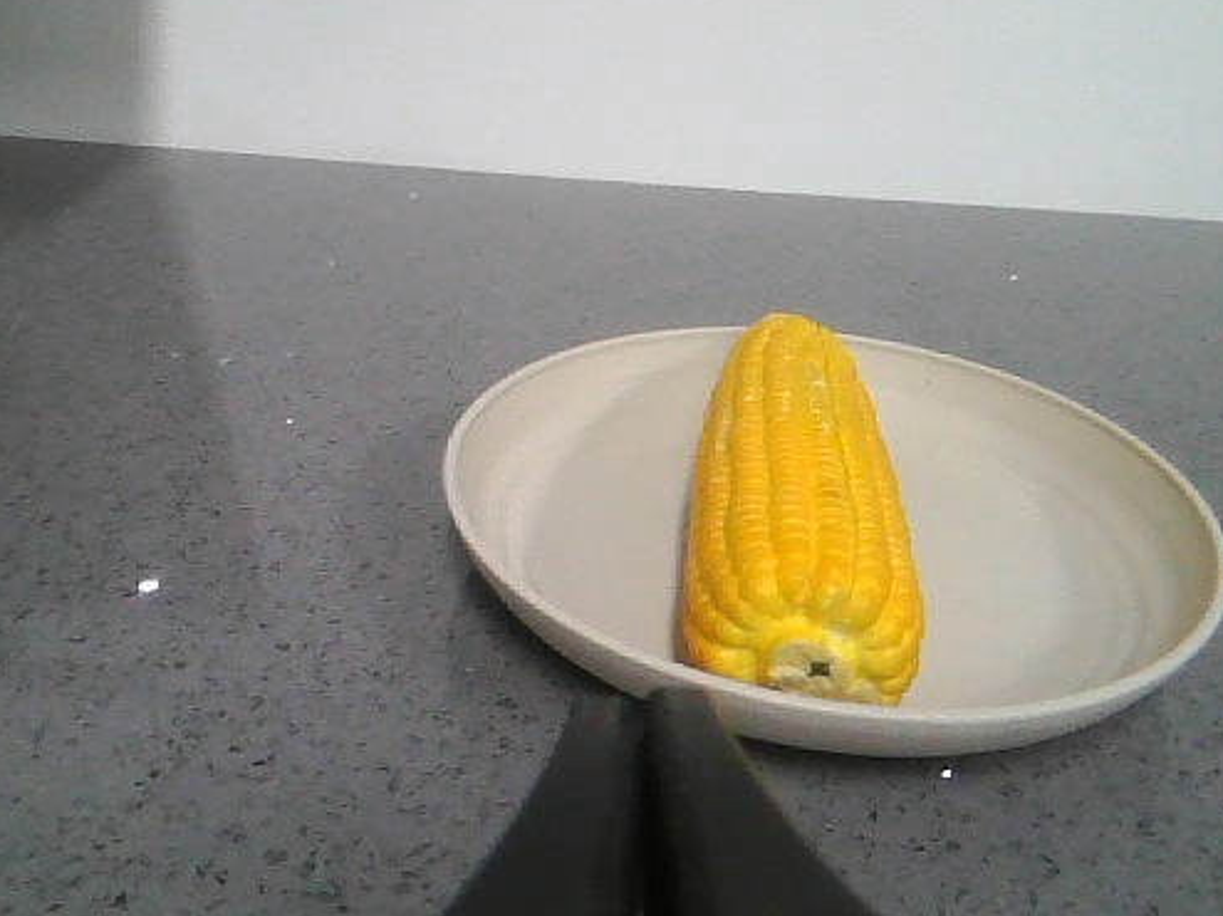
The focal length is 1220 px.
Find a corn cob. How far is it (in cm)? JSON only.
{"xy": [798, 587], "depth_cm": 23.8}
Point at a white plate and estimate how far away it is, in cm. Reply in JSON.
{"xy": [1073, 558], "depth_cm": 32.5}
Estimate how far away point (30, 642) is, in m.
0.278
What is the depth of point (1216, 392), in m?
0.452
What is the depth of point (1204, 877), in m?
0.240
